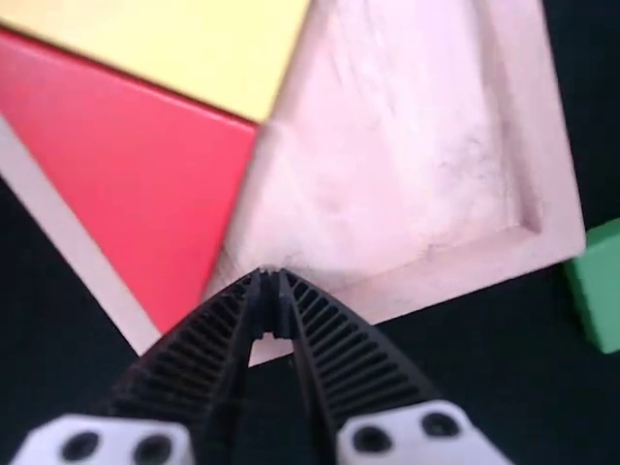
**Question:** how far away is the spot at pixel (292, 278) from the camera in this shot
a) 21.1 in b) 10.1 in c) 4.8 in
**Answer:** c

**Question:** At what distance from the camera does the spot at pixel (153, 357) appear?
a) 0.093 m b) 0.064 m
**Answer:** a

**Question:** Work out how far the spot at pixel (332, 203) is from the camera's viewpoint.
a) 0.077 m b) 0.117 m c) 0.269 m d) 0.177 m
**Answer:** b

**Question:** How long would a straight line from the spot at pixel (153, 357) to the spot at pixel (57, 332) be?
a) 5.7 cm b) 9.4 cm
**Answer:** a

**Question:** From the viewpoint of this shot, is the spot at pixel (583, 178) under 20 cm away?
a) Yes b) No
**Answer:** a

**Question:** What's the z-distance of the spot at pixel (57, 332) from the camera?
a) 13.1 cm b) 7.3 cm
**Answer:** a

